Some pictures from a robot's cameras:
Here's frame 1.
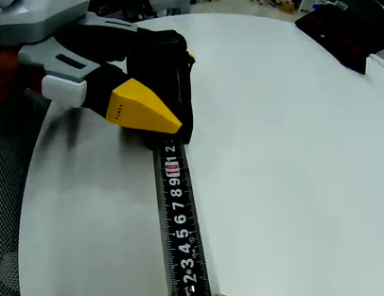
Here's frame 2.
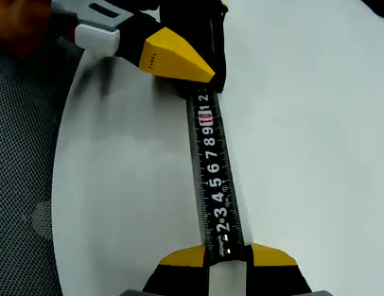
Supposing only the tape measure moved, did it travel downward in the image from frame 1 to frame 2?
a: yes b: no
b

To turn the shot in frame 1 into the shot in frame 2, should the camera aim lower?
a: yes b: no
a

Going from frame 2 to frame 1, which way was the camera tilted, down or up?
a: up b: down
a

